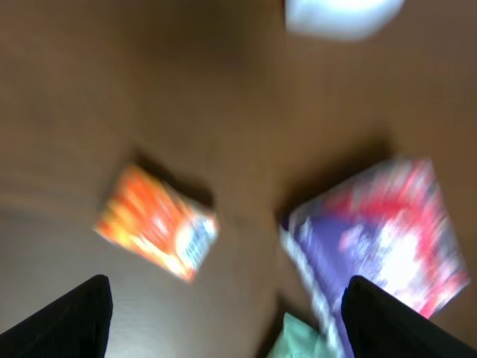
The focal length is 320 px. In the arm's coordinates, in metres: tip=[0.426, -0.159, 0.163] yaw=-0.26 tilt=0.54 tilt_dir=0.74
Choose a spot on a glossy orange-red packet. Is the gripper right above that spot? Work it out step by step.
Glossy orange-red packet: at (151, 222)
Spot straight below the gripper: (165, 225)
Offset right in the picture ≈ -0.010 m
Offset up in the picture ≈ 0.003 m
Picture right, in the arm's axes = (cos(yaw), sin(yaw)) = (cos(-0.26), sin(-0.26)) = (0.966, -0.257)
Picture up, in the arm's axes = (-sin(yaw), cos(yaw)) = (0.257, 0.966)
Move = offset right * picture right + offset up * picture up = -0.010 * (0.966, -0.257) + 0.003 * (0.257, 0.966) = (-0.009, 0.005) m
Target = tip + move = (0.426, -0.159) + (-0.009, 0.005) = (0.417, -0.154) m
Distance to move = sqrt((-0.009)^2 + 0.005^2) = 0.010 m
Lined up (within 0.02 m)? 0.010 < 0.02, so yes
